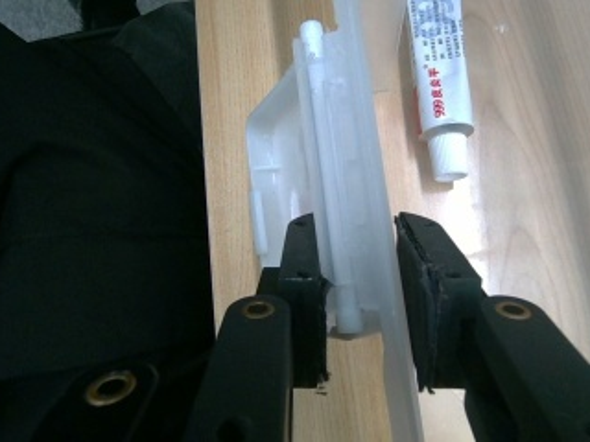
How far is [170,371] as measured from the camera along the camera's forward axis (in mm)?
62

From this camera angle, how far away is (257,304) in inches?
2.79

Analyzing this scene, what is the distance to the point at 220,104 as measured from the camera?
0.611ft

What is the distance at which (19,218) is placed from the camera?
18.8 centimetres

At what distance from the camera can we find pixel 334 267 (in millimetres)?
70

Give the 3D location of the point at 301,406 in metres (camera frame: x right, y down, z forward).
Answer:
(0.003, 0.075, 0.163)

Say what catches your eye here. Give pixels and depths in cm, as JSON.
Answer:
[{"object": "white glue tube", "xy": [437, 83], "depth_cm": 15.5}]

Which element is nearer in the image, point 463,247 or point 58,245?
point 463,247

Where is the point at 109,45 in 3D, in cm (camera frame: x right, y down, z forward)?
(-13.9, -13.3, 31.1)

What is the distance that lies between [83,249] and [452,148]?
6.55 inches

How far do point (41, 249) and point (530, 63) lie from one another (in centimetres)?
23.1

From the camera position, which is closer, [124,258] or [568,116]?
[568,116]

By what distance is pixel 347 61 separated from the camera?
0.068 metres

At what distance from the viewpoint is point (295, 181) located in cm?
11.8

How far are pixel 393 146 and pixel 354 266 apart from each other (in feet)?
0.376

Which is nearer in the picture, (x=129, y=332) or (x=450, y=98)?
(x=450, y=98)

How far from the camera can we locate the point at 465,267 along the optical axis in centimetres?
7.3

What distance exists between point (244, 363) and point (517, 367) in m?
0.038
